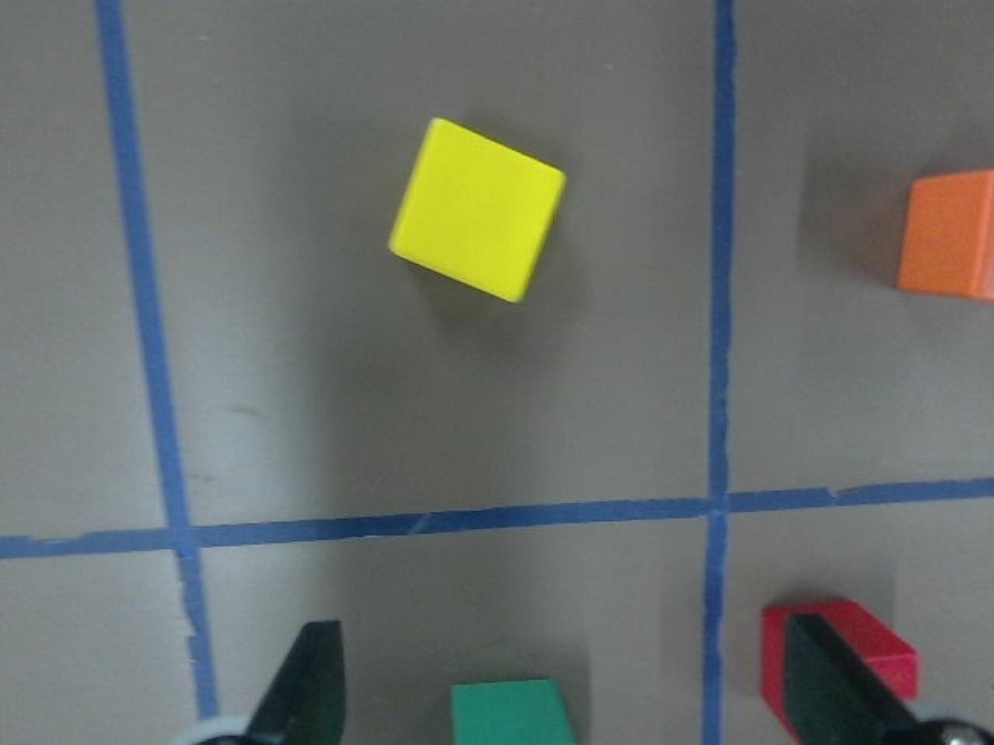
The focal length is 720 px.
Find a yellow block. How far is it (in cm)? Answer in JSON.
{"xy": [477, 208], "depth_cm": 25.3}
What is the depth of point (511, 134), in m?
0.30
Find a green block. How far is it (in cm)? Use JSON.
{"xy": [522, 713], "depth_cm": 31.5}
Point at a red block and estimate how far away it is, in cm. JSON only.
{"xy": [889, 655], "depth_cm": 30.4}
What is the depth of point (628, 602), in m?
0.34
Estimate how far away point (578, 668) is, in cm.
34.3
